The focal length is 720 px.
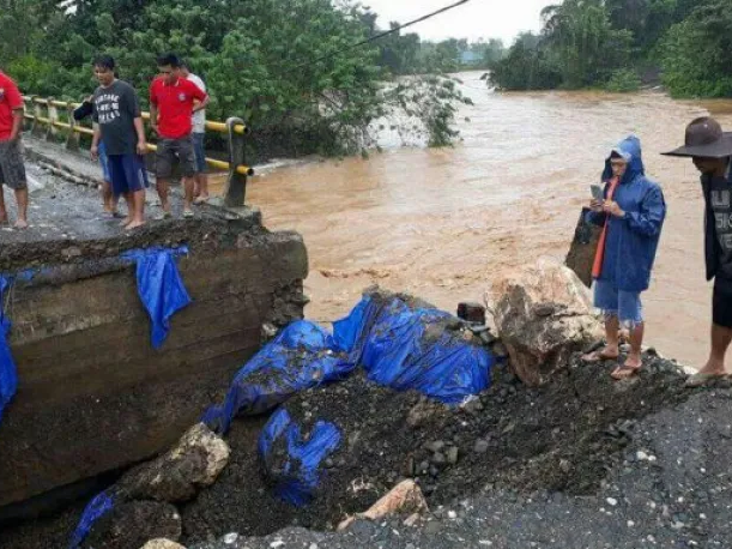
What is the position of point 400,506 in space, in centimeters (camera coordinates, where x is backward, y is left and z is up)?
(-359, -17, -116)

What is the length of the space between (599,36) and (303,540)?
44.7 metres

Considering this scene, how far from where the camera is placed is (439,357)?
5.05 m

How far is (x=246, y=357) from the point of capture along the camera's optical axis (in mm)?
6304

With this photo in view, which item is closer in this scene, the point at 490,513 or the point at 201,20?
the point at 490,513

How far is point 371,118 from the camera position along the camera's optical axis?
20.1 meters

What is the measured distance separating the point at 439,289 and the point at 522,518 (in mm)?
7259

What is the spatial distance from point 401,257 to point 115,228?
258 inches

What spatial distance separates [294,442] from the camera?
4943 mm

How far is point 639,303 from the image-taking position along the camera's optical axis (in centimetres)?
420

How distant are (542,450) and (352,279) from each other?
714 centimetres

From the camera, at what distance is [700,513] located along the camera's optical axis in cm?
326

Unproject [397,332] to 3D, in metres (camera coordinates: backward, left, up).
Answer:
(-5.42, -0.24, -0.44)

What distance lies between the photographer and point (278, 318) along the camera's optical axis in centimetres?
623

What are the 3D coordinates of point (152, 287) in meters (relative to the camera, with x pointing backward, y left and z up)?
(-5.60, 1.66, -0.10)

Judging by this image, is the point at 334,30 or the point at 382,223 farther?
the point at 334,30

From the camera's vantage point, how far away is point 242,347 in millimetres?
6257

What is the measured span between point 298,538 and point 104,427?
2.86 m

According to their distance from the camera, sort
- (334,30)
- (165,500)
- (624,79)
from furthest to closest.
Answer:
(624,79), (334,30), (165,500)

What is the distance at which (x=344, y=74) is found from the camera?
1924 cm

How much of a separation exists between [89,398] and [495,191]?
39.1 ft

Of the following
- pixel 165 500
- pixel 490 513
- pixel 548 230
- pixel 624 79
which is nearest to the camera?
pixel 490 513

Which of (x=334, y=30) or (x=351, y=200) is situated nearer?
(x=351, y=200)
